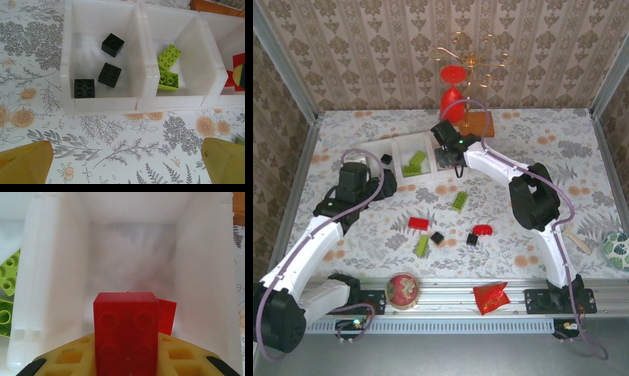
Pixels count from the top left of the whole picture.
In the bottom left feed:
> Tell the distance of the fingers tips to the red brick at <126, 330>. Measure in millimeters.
31
